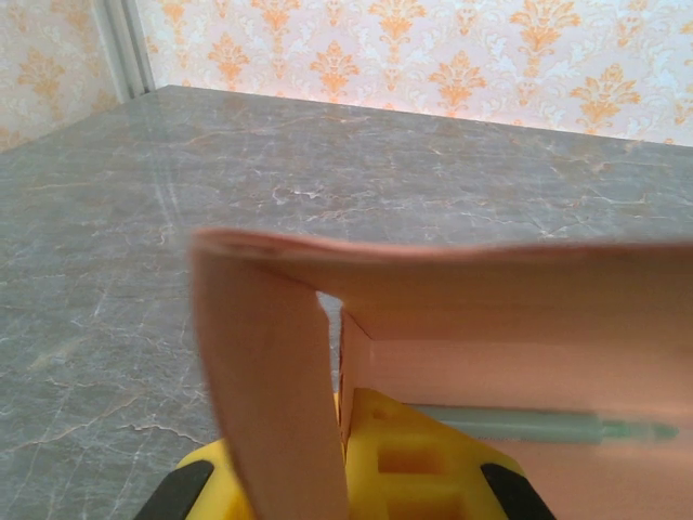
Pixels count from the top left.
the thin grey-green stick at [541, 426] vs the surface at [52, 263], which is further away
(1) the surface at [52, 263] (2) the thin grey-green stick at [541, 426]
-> 1
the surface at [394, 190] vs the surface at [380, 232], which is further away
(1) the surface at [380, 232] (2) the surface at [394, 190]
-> 2
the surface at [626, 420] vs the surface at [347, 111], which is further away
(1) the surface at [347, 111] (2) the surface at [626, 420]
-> 1
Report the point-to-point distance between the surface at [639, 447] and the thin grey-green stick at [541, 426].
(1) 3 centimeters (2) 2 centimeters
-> 1
